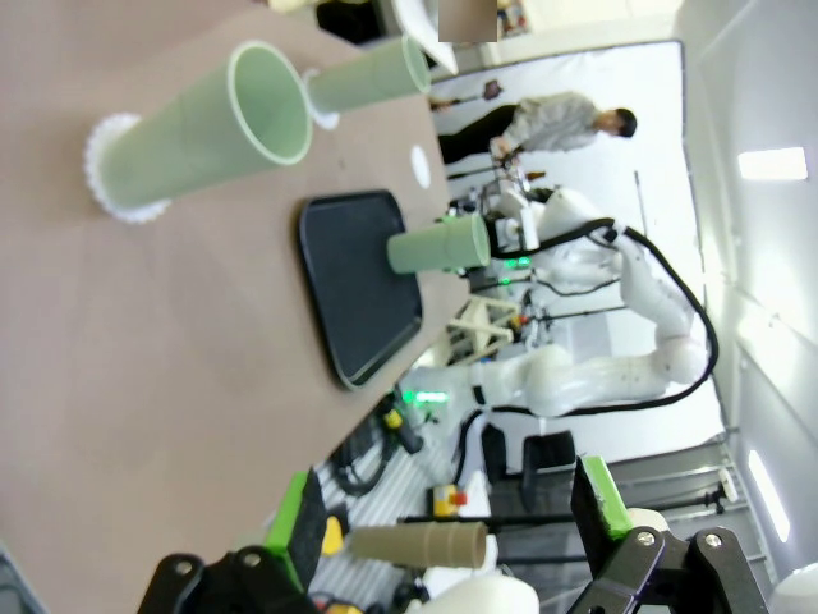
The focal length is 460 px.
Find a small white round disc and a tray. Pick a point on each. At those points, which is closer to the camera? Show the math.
Small white round disc: at (418, 163), depth ≈ 102.3 cm
Tray: at (358, 280), depth ≈ 69.7 cm
Compare the depths: 69.7 < 102.3
Closer: tray
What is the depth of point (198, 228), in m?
0.40
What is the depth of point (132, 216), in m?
0.33
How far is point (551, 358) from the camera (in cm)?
110.2
